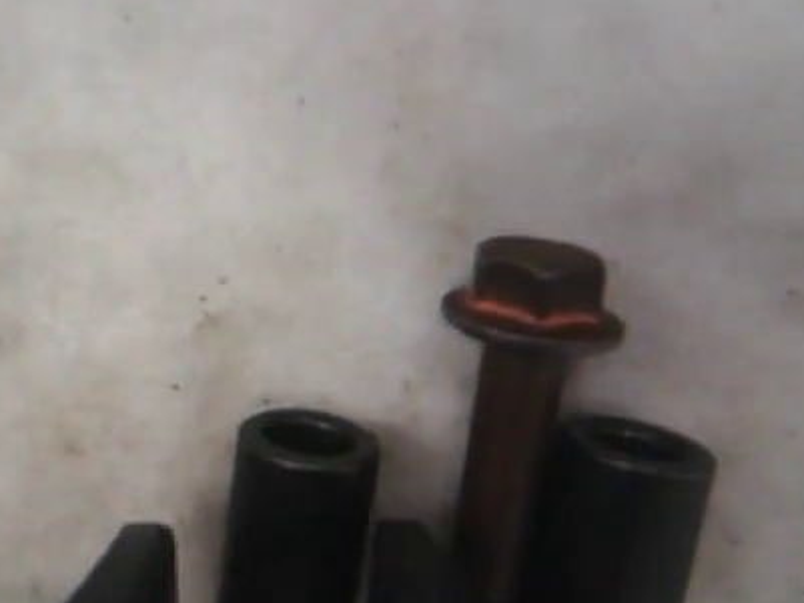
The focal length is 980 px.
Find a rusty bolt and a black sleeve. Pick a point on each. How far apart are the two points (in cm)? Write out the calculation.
Rusty bolt: at (518, 409), depth ≈ 11.4 cm
Black sleeve: at (293, 487), depth ≈ 11.3 cm
Offset in the image plane ≈ 2.8 cm
Depth offset = 11.4 − 11.3 = 0.1 cm
Straight-line distance = √(offset in the image plane² + depth offset²) = √(2.8² + 0.1²) = 2.8 cm
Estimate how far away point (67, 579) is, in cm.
13.7
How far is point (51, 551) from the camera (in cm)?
13.6
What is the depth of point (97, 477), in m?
0.133
